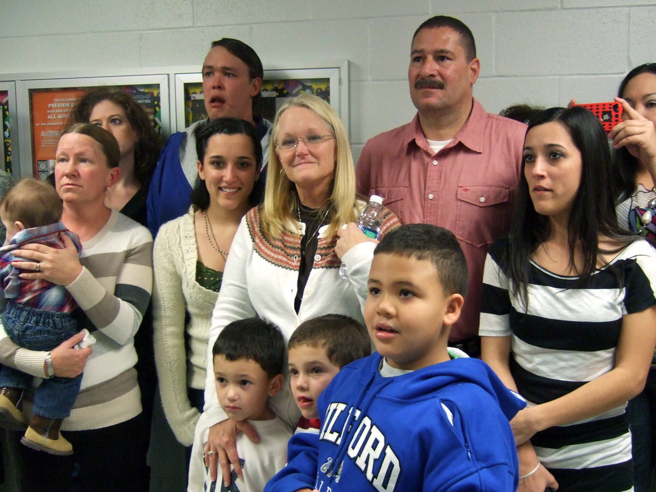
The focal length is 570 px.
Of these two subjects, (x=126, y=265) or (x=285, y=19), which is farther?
(x=285, y=19)

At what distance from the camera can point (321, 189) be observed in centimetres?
166

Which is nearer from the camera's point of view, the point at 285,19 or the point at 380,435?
the point at 380,435

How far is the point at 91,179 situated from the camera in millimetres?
1826

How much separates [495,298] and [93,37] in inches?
86.7

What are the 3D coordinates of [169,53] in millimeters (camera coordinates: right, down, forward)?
(-720, -871, 2566)

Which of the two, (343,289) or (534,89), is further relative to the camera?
(534,89)

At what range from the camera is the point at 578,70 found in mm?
2256

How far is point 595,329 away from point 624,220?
1.60 ft

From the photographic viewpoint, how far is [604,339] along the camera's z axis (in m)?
1.39

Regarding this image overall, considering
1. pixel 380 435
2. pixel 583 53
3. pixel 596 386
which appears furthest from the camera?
pixel 583 53

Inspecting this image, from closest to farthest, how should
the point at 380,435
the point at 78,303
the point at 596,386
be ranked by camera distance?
the point at 380,435 → the point at 596,386 → the point at 78,303

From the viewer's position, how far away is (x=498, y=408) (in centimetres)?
105

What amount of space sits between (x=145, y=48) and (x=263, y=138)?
0.85 meters

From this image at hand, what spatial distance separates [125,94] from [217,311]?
1136 mm

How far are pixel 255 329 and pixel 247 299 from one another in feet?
0.58

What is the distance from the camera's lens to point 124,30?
2604 millimetres

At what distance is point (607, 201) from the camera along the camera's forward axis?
4.74 ft

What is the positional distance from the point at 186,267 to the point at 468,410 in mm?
1132

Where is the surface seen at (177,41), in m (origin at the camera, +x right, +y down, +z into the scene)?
(-0.68, -0.92, 2.55)

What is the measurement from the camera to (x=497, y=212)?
5.86 feet

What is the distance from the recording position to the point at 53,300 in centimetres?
170

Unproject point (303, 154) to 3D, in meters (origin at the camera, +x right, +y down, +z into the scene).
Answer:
(-0.07, -0.26, 1.60)
